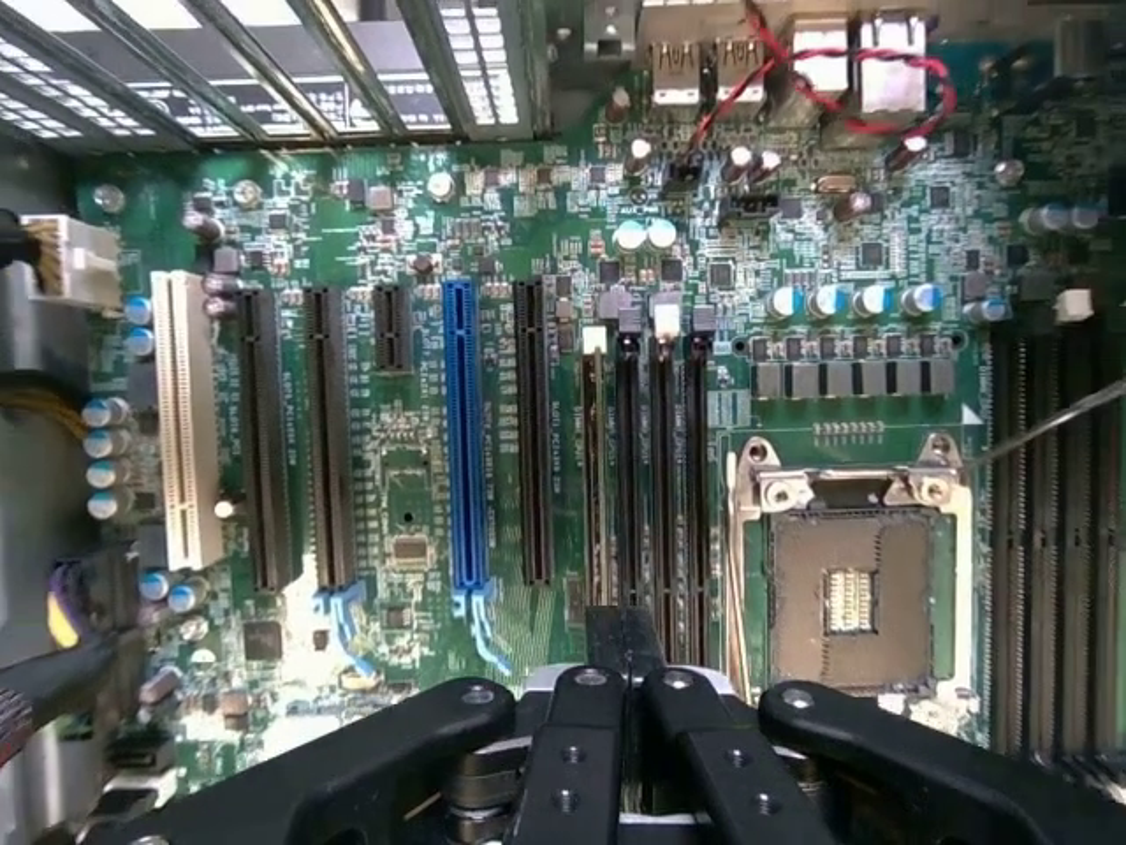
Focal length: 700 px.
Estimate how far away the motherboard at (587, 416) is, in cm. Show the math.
True size ≈ 29.5 cm
Endpoints: (94, 440), (1083, 392)
Apparent size = √((1083 − 94)² + (440 − 392)²) = 990 px
Depth = focal length × true size / apparent size = 700 × 29.5 / 990 = 20.9 cm
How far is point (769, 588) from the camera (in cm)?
21.1
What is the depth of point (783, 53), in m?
0.179
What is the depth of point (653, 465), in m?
0.207
